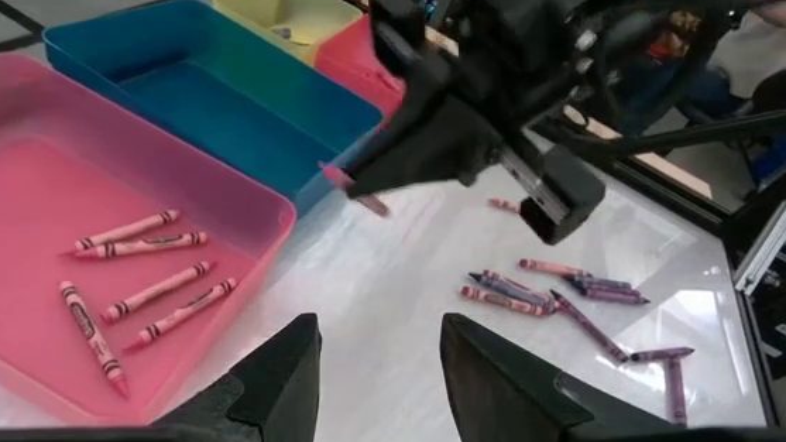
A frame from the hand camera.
How far must I push the gripper forward so the fingertips line up with the red crayon located at (110, 365), in cm? Number only.
13.6
right shift needed to reach the red crayon located at (110, 365)? (Y/N)
N.
Which one, up or down in the camera frame, makes the tool point straight at the red crayon located at (110, 365)?
down
